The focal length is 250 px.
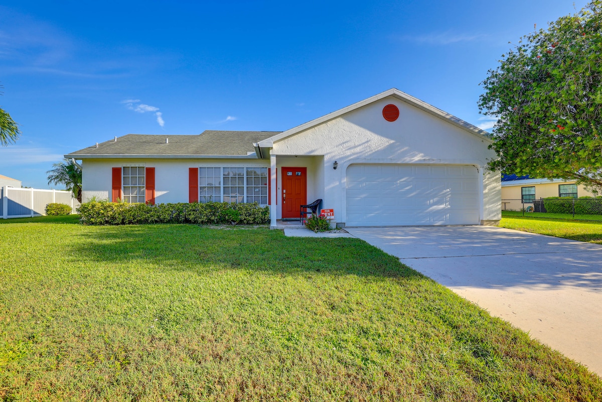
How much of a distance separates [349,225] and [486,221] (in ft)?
17.1

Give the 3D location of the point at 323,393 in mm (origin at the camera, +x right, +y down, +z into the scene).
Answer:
(151, 1273, 1676)

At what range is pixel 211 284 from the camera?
361 centimetres

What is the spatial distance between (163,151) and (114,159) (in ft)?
6.69

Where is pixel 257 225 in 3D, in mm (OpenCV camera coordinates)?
(-1680, 950, 9664)

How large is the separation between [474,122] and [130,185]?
47.0ft

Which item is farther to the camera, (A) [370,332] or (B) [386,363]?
(A) [370,332]

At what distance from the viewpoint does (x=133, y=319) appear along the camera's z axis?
263 cm

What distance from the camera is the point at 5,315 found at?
2.71 meters

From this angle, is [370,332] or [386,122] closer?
[370,332]

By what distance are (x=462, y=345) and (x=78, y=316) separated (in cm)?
378

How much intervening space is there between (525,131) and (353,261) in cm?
699

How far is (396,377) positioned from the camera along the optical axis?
71.3 inches

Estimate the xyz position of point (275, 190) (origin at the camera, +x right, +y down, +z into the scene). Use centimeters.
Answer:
(-87, -37, 865)

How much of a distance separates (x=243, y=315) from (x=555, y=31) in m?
10.9

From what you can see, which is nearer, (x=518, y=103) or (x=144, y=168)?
(x=518, y=103)

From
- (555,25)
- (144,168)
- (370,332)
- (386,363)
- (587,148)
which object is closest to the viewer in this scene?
(386,363)

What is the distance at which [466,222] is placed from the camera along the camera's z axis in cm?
960

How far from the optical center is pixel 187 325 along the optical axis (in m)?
2.52

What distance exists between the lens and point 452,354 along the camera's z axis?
81.4 inches

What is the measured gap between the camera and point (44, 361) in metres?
1.99

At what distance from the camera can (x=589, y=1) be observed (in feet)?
21.6

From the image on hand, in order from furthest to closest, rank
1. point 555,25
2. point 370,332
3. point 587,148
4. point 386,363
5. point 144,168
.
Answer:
1. point 144,168
2. point 555,25
3. point 587,148
4. point 370,332
5. point 386,363
